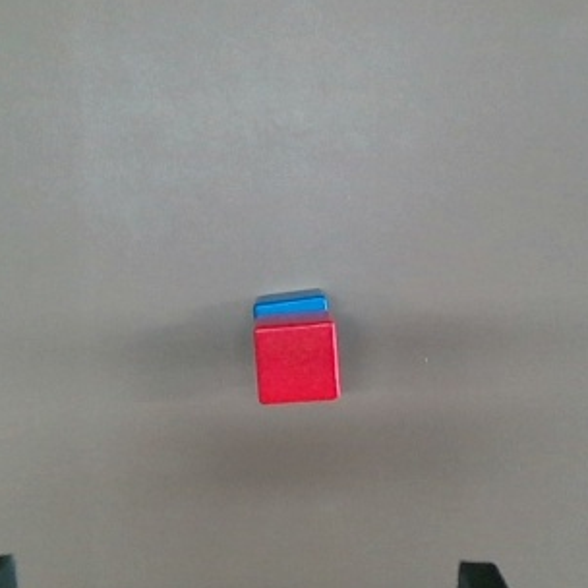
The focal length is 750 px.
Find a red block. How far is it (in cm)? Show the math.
Pixel: (294, 349)
Edge pixels: (255, 362), (338, 356)
Size in the image = √((338 − 255)² + (362 − 356)²) = 83 px
Real size ≈ 5.1 cm
Depth = focal length × real size ÷ size in the image = 750 × 5.1 ÷ 83 = 46.1 cm
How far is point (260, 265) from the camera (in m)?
0.546
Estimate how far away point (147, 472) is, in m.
0.566
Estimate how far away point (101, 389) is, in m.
0.557
